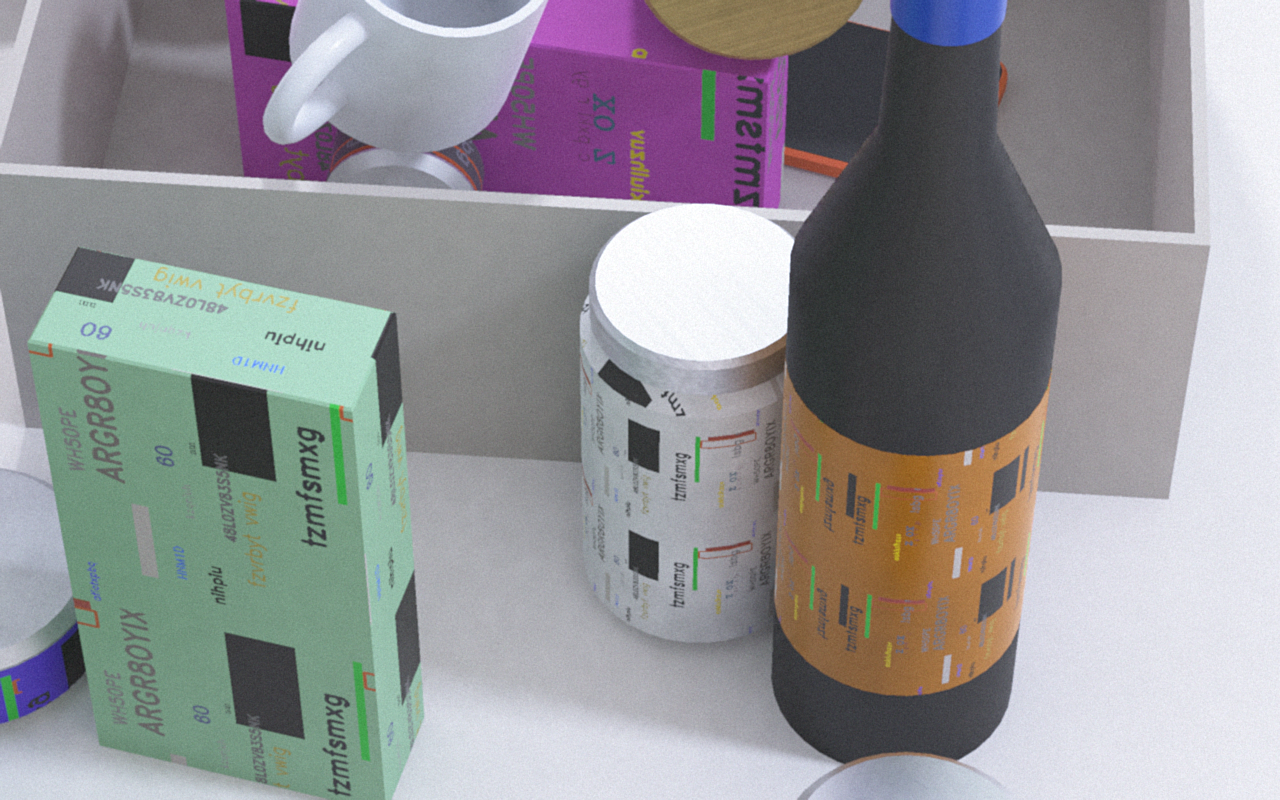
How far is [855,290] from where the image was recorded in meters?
1.014

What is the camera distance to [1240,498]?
4.030ft

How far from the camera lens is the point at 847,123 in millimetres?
1330

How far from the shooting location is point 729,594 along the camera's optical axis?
1164 millimetres

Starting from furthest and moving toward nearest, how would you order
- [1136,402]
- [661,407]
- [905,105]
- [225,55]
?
[225,55]
[1136,402]
[661,407]
[905,105]

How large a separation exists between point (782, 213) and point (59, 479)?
0.239 metres

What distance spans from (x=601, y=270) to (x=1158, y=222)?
254mm

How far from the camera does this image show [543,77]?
4.093ft

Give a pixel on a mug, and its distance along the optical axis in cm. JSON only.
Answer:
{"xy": [400, 69], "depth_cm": 116.7}

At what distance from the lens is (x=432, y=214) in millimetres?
1156

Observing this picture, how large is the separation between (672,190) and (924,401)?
26.7cm

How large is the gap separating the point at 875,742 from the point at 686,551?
82 millimetres

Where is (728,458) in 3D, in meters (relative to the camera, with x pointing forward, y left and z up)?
(1.115, -0.026, -0.017)

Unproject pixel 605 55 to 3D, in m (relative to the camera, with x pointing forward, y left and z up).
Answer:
(1.235, 0.011, 0.114)

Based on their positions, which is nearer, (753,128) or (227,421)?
(227,421)

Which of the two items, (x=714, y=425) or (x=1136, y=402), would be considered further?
(x=1136, y=402)

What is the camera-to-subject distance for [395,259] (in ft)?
3.847

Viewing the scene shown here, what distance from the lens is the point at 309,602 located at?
3.525 feet
